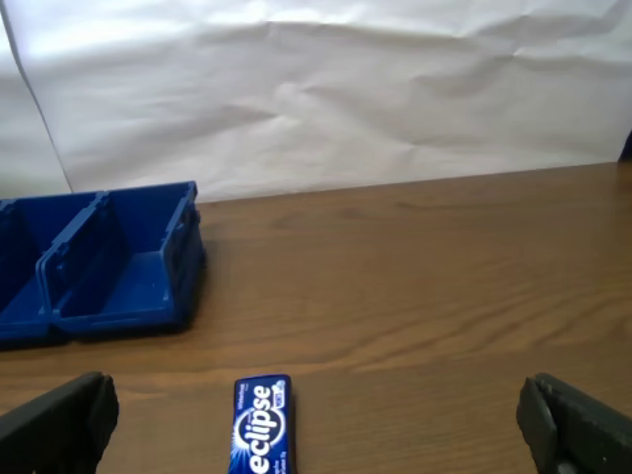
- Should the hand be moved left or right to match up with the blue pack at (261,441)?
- Left.
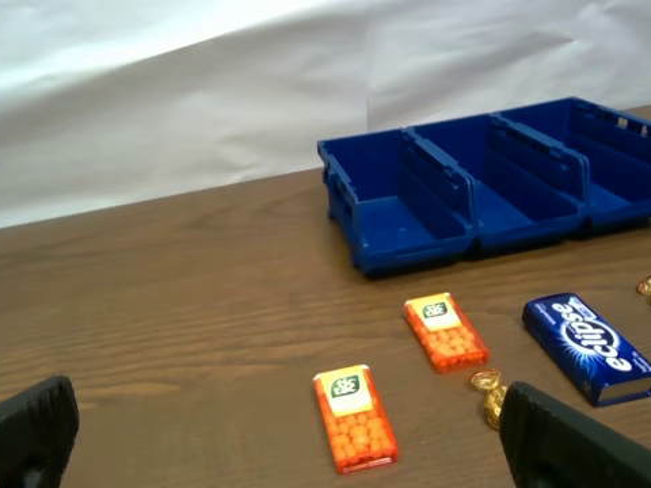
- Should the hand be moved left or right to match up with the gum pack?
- Right.
